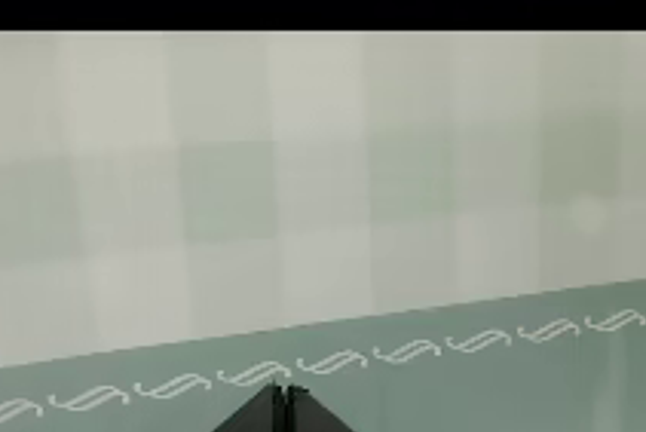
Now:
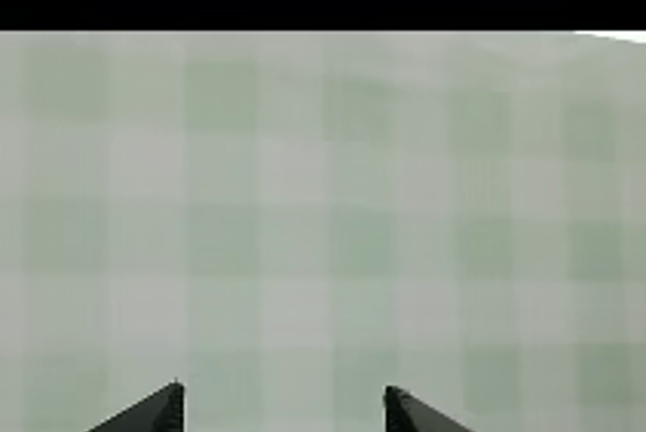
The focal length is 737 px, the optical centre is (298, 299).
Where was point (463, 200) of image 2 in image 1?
out of view
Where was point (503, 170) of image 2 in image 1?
out of view
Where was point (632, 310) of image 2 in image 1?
out of view
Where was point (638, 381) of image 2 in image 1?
out of view
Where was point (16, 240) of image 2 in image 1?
out of view
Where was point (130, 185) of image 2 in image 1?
out of view
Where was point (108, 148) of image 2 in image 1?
out of view
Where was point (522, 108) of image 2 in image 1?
out of view
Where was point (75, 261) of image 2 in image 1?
out of view
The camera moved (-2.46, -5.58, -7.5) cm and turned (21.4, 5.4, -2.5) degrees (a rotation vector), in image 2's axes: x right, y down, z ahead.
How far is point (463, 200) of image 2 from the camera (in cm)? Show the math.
Same point in image 1: out of view, so can't triangulate
Estimated depth ≈ 42.2 cm
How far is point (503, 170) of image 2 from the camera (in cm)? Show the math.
Same point in image 1: out of view, so can't triangulate
Estimated depth ≈ 43.1 cm
